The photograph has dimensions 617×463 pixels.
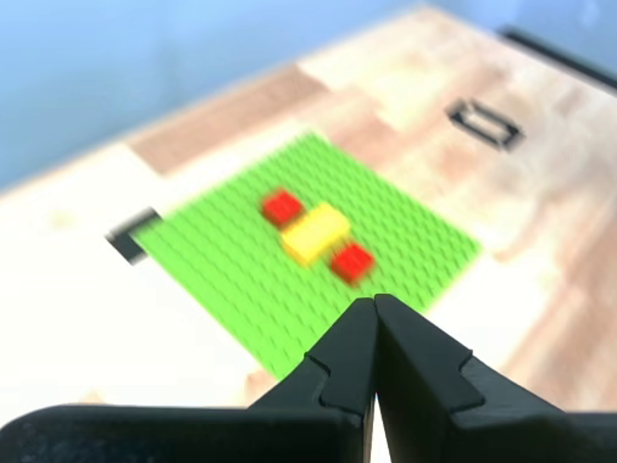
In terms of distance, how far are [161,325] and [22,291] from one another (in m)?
0.127

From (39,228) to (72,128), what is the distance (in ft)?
2.315

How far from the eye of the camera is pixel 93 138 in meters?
1.135

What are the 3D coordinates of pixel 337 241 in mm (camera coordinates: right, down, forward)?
(29, 10, 478)

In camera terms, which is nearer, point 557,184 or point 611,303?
point 611,303

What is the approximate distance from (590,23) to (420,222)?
2.667 m

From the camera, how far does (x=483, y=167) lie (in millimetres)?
586

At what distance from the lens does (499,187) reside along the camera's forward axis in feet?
1.853

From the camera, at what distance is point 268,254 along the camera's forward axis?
0.469 metres

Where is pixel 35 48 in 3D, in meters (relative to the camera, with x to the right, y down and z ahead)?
(-0.525, -0.354, 0.936)

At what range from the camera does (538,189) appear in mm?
567

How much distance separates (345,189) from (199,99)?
88.7 centimetres

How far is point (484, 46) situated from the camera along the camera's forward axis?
80.3 centimetres

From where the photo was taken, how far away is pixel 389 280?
1.502ft

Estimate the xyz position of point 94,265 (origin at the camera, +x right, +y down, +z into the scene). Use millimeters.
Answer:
(-196, 31, 448)

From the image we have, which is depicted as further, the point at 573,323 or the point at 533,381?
the point at 573,323

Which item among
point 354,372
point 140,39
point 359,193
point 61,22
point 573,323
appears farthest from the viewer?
point 140,39

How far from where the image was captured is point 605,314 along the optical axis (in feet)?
1.484

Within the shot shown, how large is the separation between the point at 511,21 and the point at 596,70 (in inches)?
21.56

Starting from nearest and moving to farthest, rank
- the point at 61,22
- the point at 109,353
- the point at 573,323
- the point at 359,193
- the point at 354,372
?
the point at 354,372
the point at 109,353
the point at 573,323
the point at 359,193
the point at 61,22

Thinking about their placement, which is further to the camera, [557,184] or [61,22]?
[61,22]

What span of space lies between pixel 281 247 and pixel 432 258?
15.2 cm

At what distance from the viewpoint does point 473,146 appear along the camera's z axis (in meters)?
0.613
